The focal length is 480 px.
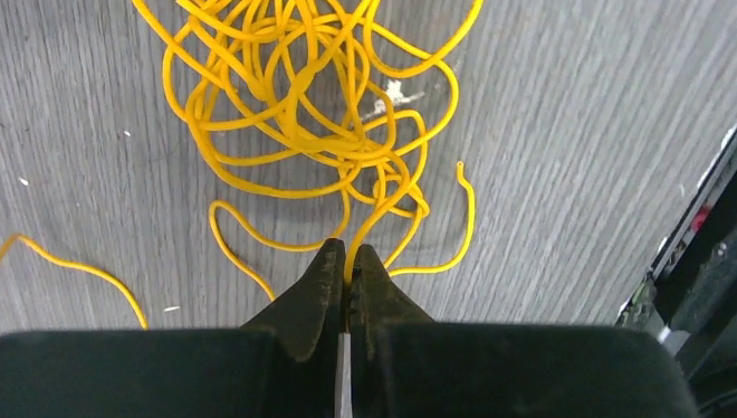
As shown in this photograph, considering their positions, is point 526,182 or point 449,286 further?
point 449,286

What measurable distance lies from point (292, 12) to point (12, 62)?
86 mm

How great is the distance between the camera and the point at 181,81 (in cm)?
13.8

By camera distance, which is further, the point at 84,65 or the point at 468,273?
the point at 468,273

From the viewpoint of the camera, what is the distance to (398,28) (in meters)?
0.128

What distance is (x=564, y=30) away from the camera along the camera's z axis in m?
0.127

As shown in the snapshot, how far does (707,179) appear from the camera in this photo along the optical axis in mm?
150

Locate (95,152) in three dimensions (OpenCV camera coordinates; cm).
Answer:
(-8.8, -1.8, 15.2)

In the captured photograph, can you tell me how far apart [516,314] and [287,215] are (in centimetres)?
9.3

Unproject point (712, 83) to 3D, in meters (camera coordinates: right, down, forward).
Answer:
(0.095, -0.035, 0.133)

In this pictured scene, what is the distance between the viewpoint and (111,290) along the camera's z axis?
186 millimetres

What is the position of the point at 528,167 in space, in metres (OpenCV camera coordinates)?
(0.049, -0.013, 0.149)

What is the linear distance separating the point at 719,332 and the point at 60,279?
9.69 inches

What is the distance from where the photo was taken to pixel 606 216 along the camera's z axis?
158mm

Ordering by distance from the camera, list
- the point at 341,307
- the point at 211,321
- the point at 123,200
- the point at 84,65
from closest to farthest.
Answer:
the point at 341,307 < the point at 84,65 < the point at 123,200 < the point at 211,321

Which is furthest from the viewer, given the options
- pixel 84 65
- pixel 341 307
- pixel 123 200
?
pixel 123 200

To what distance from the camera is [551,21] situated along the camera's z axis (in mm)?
125

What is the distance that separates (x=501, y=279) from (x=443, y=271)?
21mm

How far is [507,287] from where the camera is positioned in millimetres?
177

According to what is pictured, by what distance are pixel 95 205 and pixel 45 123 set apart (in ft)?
0.103

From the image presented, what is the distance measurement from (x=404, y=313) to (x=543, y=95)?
81mm

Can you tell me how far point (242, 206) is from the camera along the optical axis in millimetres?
162
